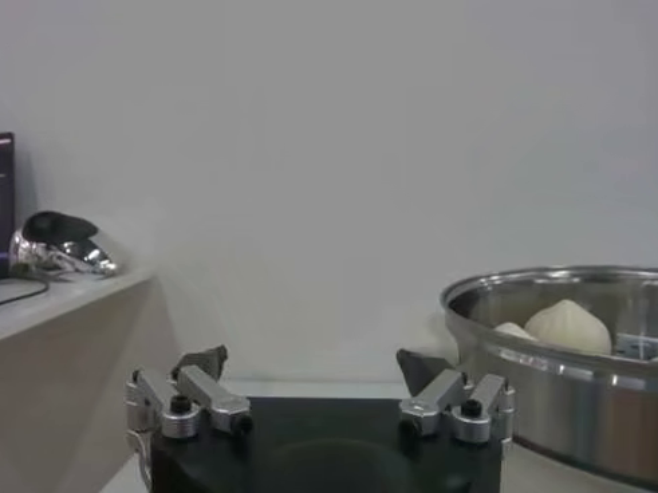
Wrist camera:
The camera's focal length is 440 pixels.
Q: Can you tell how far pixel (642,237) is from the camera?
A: 0.656 meters.
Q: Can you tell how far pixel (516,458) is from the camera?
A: 0.304 meters.
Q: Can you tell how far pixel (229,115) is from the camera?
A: 0.718 meters.
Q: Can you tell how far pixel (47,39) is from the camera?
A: 0.746 meters.
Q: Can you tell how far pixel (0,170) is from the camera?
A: 0.758 meters.
